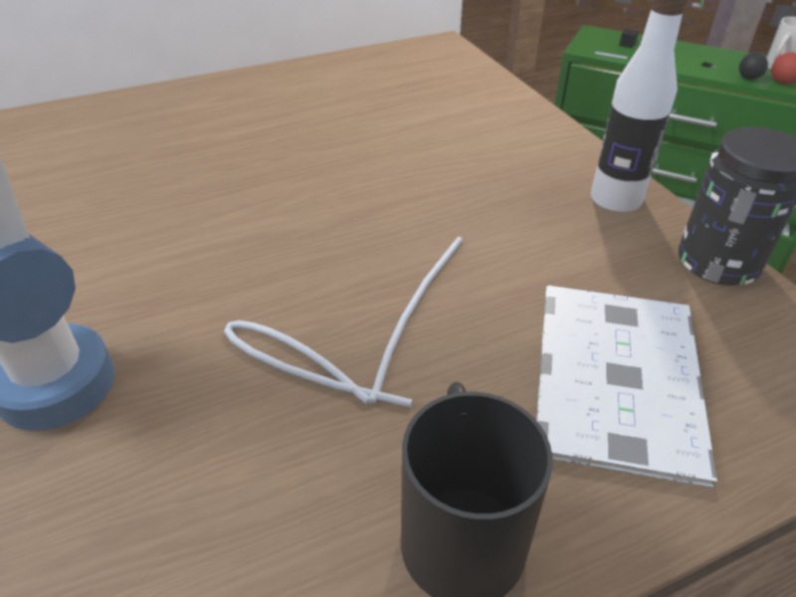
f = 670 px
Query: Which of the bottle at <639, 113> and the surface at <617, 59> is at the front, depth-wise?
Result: The bottle at <639, 113> is nearer the lens.
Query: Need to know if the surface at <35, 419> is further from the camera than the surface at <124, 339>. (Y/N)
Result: N
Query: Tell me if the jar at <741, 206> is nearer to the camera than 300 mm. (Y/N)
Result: N
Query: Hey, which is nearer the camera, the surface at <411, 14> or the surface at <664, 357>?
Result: The closer one is the surface at <664, 357>.
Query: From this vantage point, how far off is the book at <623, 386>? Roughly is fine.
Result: I'd estimate 562 mm.
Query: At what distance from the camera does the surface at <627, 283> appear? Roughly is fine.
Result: I'd say 673 mm.
